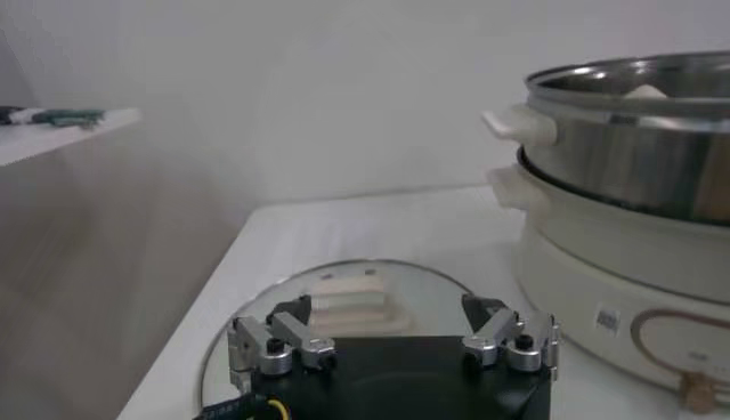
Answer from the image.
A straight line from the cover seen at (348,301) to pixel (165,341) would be 69.9 cm long.
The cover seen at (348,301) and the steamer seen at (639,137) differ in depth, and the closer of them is the steamer.
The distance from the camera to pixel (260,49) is 59.9 cm.
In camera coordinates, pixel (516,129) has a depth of 29.6 cm.
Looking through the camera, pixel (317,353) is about 15.1 cm away.
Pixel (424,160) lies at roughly 67.9 cm from the camera.
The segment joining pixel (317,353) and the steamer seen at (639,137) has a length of 22.8 cm.
